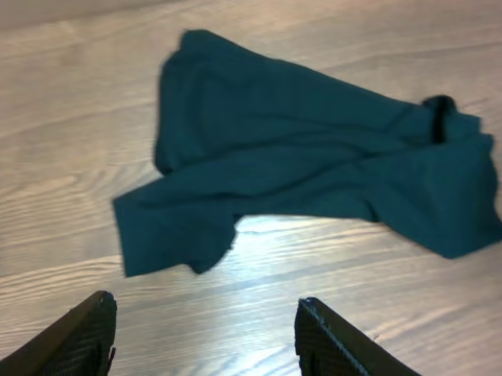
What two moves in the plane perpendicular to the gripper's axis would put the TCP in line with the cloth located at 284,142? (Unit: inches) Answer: Shift 4.4 in right and 3.3 in down.
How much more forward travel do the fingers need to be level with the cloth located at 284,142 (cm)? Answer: 40.2 cm in the pointing direction.
